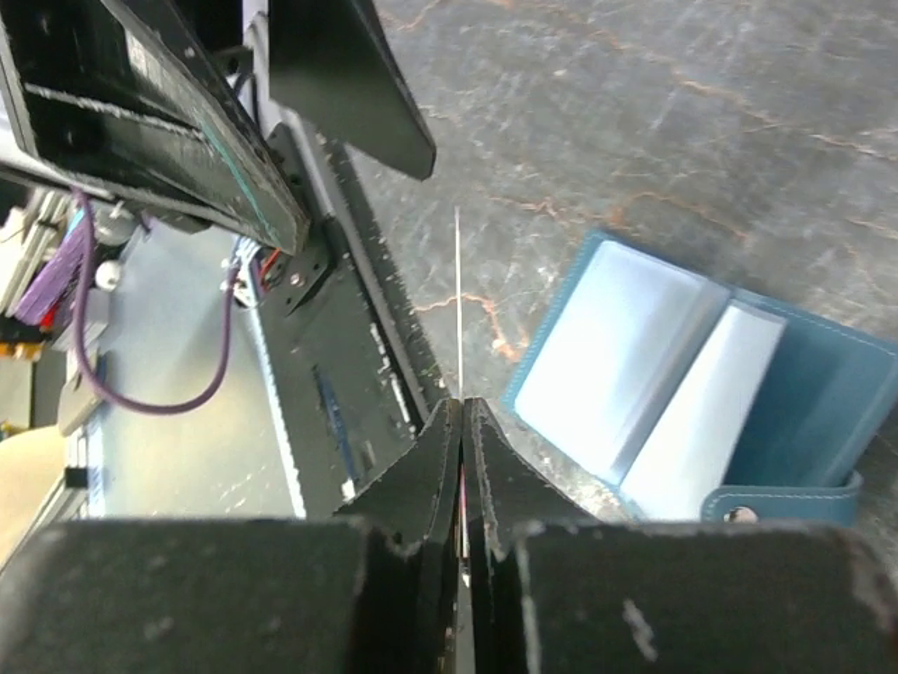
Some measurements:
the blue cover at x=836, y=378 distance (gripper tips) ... 133 millimeters
